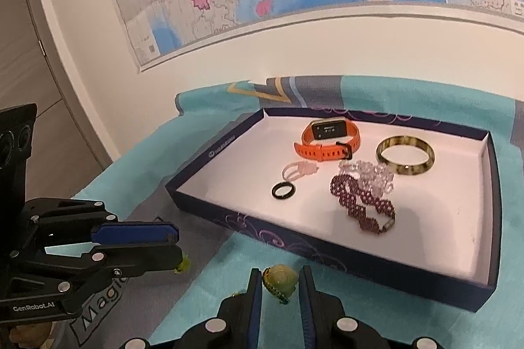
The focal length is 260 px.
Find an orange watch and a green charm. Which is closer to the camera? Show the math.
Orange watch: at (337, 127), depth ≈ 29.0 cm
Green charm: at (280, 279), depth ≈ 12.9 cm
Compare the depths: 12.9 < 29.0
Closer to the camera: green charm
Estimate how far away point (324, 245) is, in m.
0.16
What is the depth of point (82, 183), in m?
1.13
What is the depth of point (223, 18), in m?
0.38
